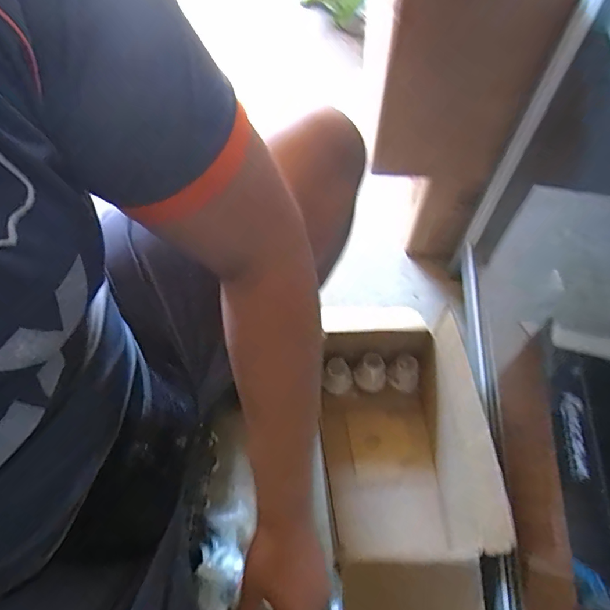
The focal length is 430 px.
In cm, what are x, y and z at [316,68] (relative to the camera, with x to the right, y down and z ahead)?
(4.3, -90.2, 161.3)

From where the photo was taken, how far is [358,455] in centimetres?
73.3

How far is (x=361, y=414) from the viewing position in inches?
30.40

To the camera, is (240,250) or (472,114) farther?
(472,114)

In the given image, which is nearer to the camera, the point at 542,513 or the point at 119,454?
the point at 119,454

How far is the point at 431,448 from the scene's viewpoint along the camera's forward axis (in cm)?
70.7

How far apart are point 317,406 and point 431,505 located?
375 millimetres

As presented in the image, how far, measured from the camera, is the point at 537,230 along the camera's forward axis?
99.5cm

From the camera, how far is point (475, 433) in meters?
0.564

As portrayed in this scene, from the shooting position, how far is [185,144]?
0.251 meters

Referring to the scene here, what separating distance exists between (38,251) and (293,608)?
36.5 centimetres

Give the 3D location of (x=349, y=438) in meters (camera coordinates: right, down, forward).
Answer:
(0.078, 0.234, 0.754)

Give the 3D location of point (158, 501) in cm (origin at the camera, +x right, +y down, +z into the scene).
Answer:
(-13.0, 17.4, 38.0)

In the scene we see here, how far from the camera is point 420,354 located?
733 mm

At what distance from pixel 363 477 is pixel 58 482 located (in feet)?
1.648

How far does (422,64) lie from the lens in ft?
2.095

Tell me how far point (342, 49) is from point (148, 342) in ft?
4.510

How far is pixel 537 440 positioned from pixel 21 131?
0.686m

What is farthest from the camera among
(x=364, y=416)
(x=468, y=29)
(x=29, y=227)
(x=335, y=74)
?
(x=335, y=74)

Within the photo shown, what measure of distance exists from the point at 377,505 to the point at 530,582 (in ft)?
0.696

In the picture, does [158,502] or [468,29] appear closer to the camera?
[158,502]

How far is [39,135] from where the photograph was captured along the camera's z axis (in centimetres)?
18.8

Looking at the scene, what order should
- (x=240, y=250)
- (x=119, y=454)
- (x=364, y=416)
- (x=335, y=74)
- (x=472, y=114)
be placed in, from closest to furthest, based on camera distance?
(x=240, y=250)
(x=119, y=454)
(x=472, y=114)
(x=364, y=416)
(x=335, y=74)
